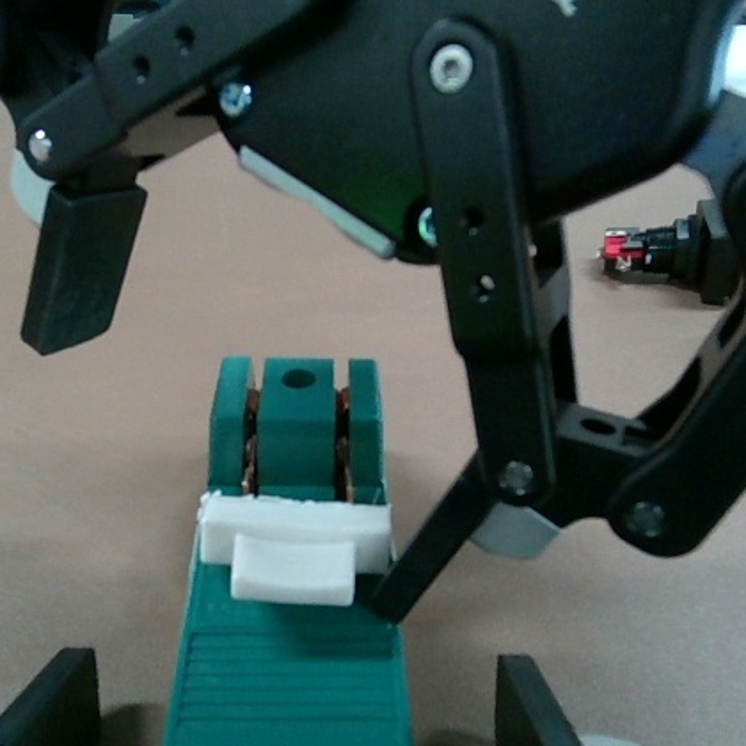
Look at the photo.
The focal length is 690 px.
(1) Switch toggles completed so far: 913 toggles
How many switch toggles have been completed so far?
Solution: So far, 913 toggles have been completed.
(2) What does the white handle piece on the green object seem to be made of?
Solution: Plastic, by the look of it
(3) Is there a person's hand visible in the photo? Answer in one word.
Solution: No
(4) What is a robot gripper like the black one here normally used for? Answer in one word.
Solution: Grasping
